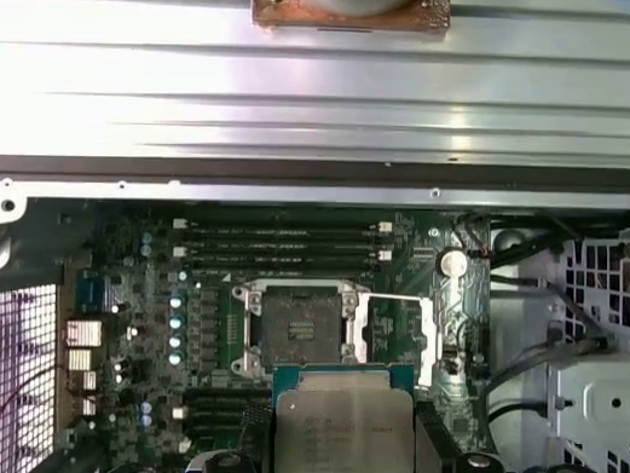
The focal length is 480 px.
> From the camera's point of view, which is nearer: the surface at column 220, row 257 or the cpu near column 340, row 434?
The cpu near column 340, row 434, I think.
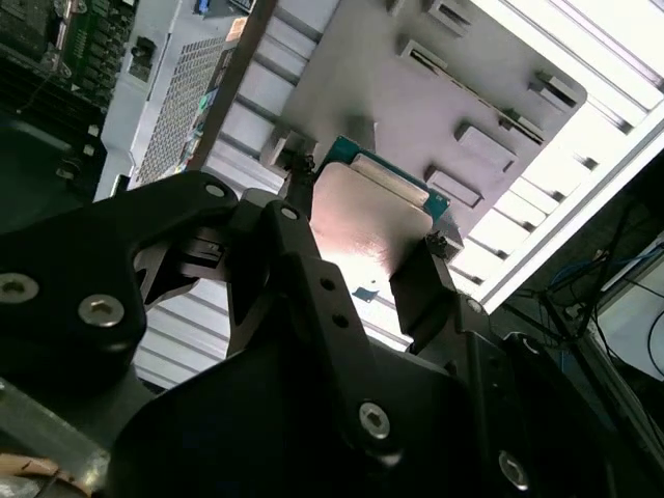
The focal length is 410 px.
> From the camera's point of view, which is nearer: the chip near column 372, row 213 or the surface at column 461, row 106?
The chip near column 372, row 213, I think.
